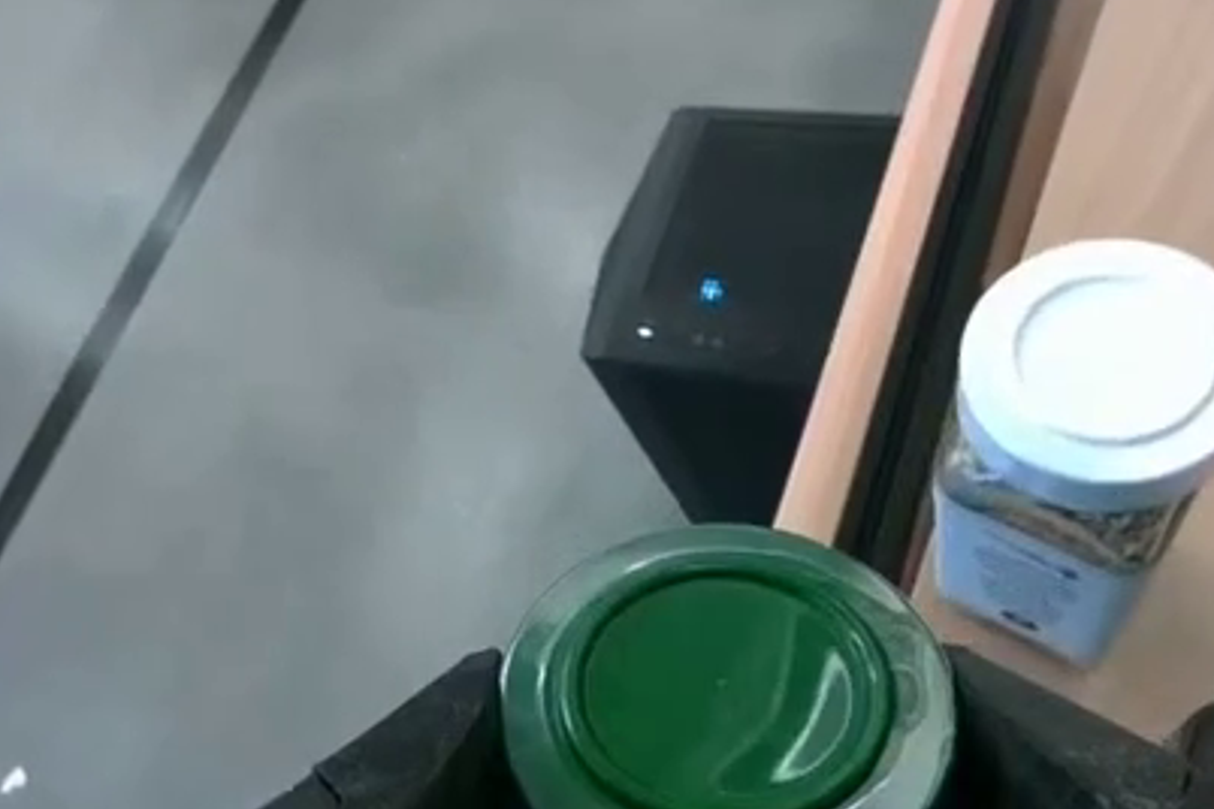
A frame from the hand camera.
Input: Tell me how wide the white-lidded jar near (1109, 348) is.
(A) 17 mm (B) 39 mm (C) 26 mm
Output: B
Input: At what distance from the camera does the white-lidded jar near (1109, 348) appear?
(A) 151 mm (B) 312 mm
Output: A
